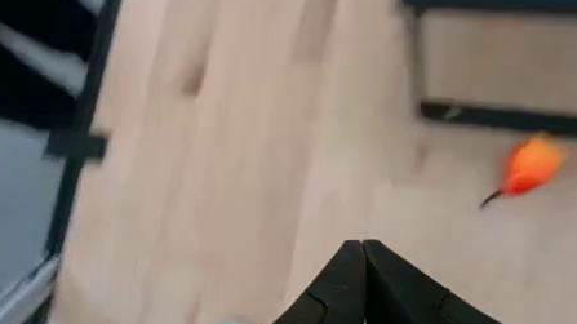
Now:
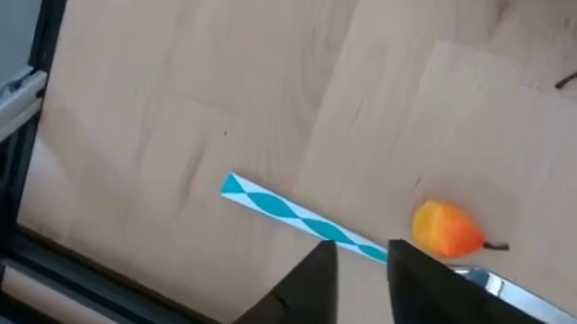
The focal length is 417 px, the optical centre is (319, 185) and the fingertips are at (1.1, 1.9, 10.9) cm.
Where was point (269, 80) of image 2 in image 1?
[249, 235]
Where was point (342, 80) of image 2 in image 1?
[308, 225]
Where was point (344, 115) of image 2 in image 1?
[314, 254]
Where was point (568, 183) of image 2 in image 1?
[514, 280]
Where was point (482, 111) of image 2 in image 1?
[425, 235]
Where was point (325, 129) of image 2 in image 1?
[301, 269]
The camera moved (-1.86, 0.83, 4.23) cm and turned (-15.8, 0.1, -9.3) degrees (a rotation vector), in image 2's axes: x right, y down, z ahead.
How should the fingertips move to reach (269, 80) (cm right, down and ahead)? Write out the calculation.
Same point in image 1: (249, 235)
Lens distortion: small
Without the rotation = (249, 235) rotated by (15.8, -0.1, 9.3) degrees = (250, 107)
Shift in y = 107 − 80 = 27 px
Pixels from centre = 107 − 185 = -78 px
Depth = (focal length × move down − pixels from centre × move ahead) ÷ shift = (417 × 0.83 − (-78) × 4.23) ÷ 27 = (346.11 − (-329.94)) ÷ 27 = 676.05 ÷ 27 = 25.0 cm
Right of the camera = (x − centre x) × depth ÷ focal length = (269 − 319) × 25.0 ÷ 417 = -3.0 cm
Down from the camera = (y − centre y) × depth ÷ focal length = (80 − 185) × 25.0 ÷ 417 = -6.3 cm
From the fingertips = (right, down, depth) − fingertips = (-3.0, -6.3, 25.0) − (1.1, 1.9, 10.9) = (-4.1, -8.2, 14.1) cm
Is that point where the fingertips would close? no
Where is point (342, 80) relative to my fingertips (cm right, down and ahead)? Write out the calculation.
Same point in image 1: (308, 225)
Lens distortion: small
Without the rotation = (308, 225) rotated by (15.8, -0.1, 9.3) degrees = (310, 107)
Shift in x = 310 − 342 = -32 px
Pixels from centre = 310 − 319 = -9 px
Depth = (focal length × move right − pixels from centre × move ahead) ÷ shift = (417 × (-1.86) − (-9) × 4.23) ÷ (-32) = (-775.62 − (-38.07)) ÷ (-32) = -737.55 ÷ (-32) = 23.0 cm
Right of the camera = (x − centre x) × depth ÷ focal length = (342 − 319) × 23.0 ÷ 417 = 1.3 cm
Down from the camera = (y − centre y) × depth ÷ focal length = (80 − 185) × 23.0 ÷ 417 = -5.8 cm
From the fingertips = (right, down, depth) − fingertips = (1.3, -5.8, 23.0) − (1.1, 1.9, 10.9) = (0.2, -7.7, 12.1) cm
Is that point where the fingertips would close? no
